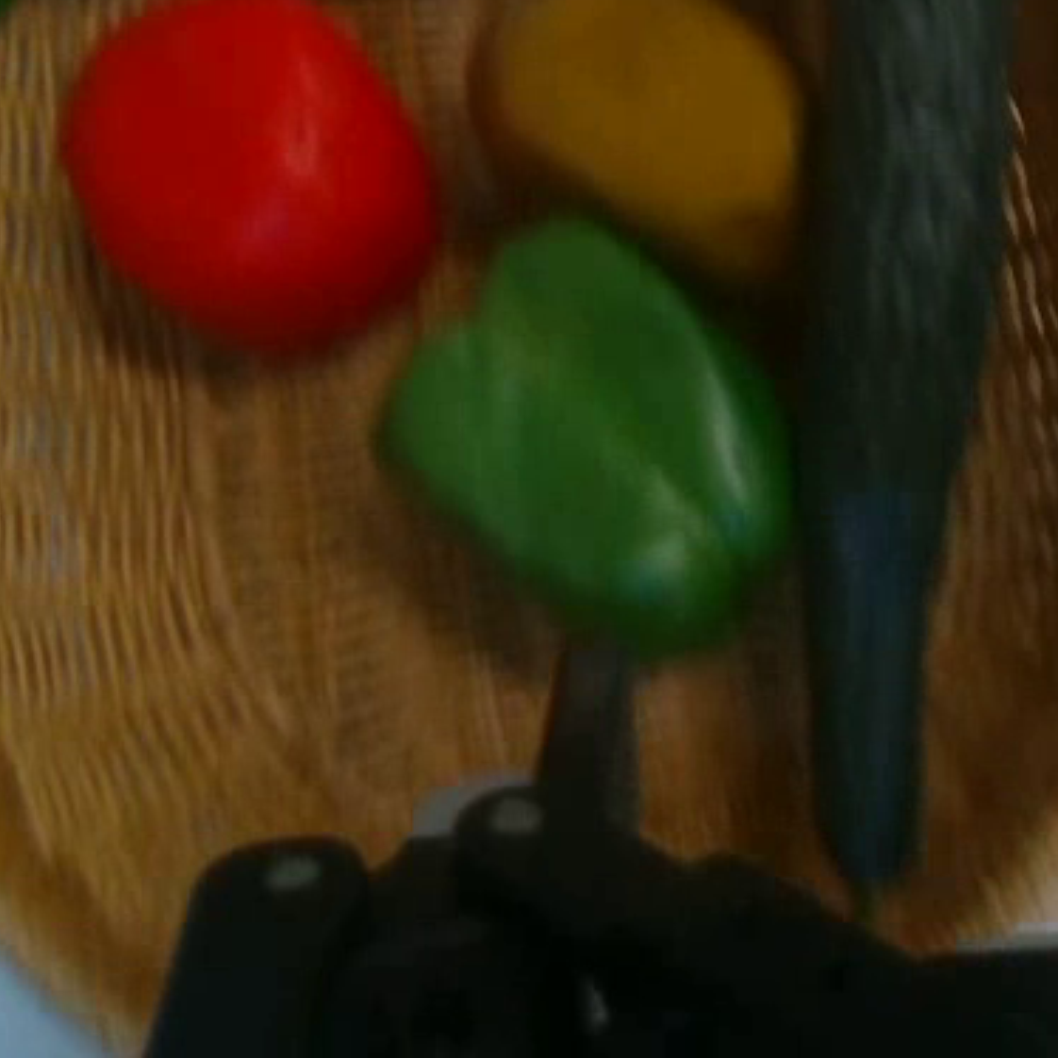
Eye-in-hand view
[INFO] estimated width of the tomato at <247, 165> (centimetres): 6.6
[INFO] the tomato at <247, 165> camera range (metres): 0.339
